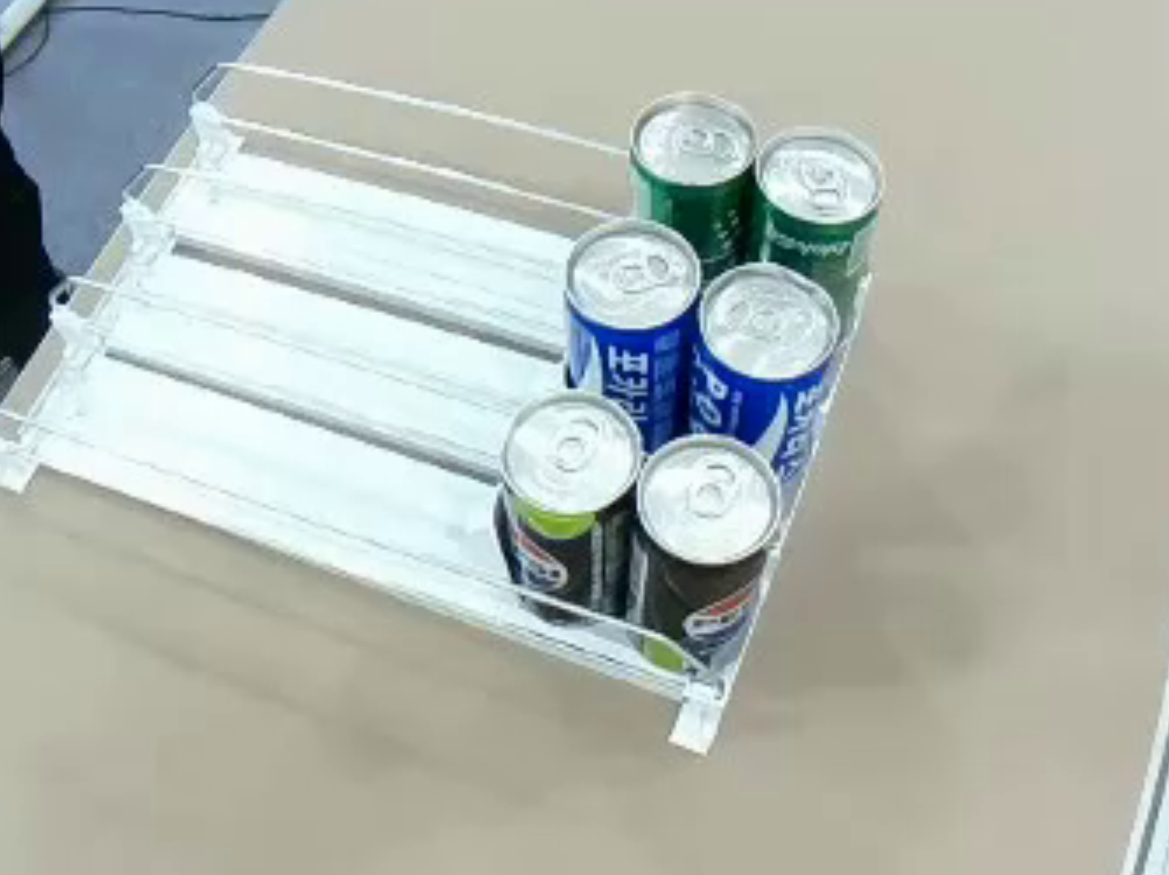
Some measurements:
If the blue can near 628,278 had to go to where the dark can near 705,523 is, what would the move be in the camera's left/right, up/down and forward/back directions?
right 0.9 inches, down 3.6 inches and back 1.0 inches
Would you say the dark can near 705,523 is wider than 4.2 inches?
no
